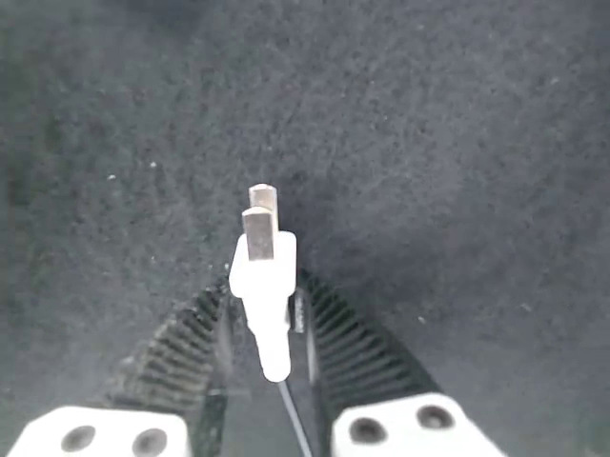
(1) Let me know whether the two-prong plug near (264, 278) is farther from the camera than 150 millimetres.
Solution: No.
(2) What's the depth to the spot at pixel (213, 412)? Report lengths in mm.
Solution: 88 millimetres.
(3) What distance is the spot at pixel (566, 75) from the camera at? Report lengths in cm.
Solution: 10.2 centimetres.
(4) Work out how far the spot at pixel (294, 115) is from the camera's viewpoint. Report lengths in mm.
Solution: 107 millimetres.
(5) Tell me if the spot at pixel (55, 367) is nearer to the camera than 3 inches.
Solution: No.
